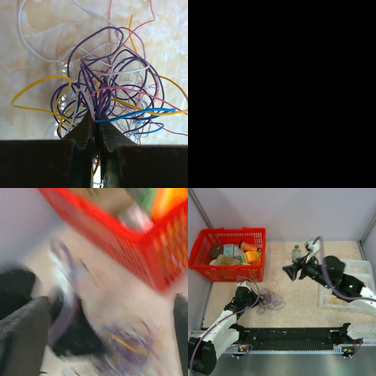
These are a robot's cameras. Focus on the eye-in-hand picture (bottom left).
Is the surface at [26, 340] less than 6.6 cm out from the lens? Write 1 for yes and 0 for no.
0
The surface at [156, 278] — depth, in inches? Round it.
Estimated at 21 in.
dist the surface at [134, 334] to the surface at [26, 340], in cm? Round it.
50 cm or so.
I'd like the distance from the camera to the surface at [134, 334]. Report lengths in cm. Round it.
It's about 60 cm away.
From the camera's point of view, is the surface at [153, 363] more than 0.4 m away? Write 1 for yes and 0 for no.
1
